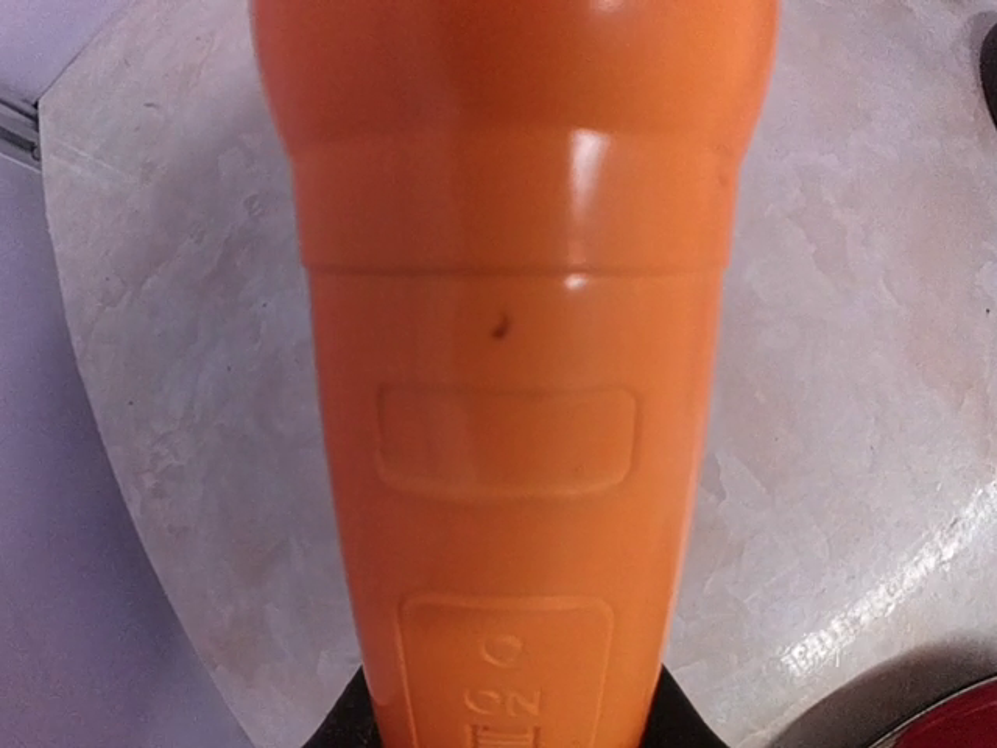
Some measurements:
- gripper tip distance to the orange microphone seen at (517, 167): 0.085 m
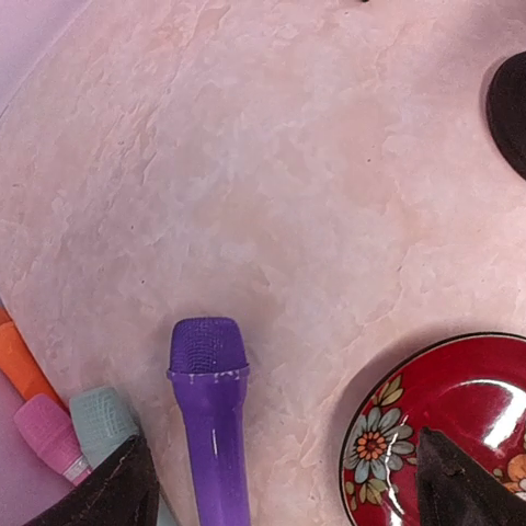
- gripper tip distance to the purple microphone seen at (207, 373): 0.112 m
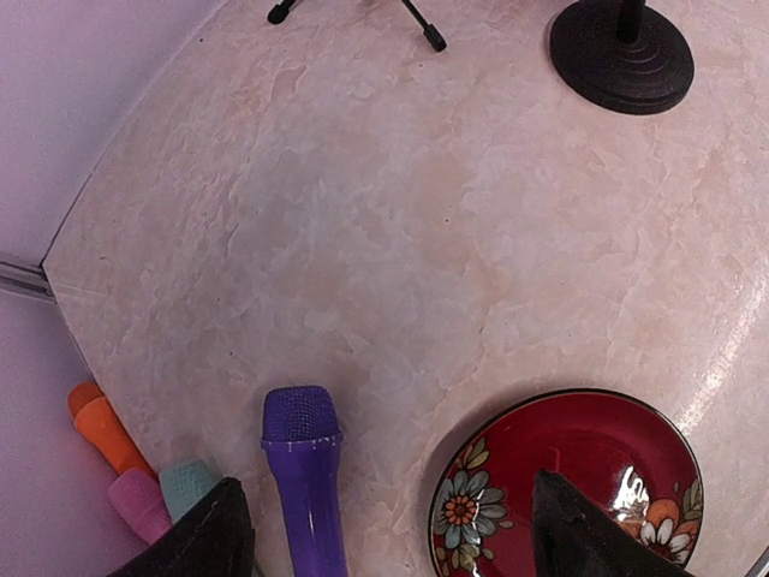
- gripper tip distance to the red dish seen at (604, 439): 0.165 m
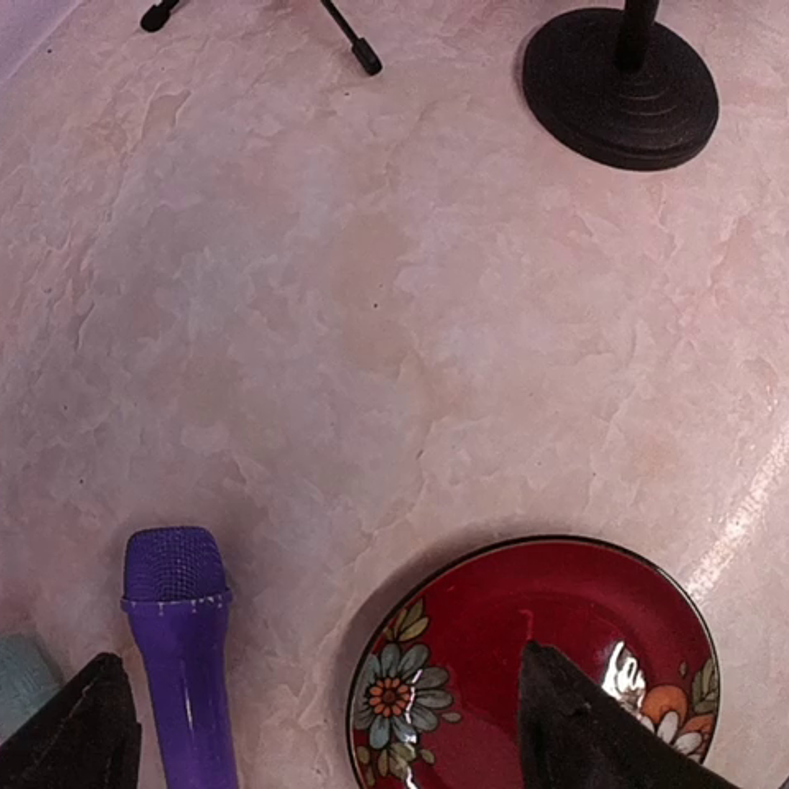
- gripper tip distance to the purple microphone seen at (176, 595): 0.141 m
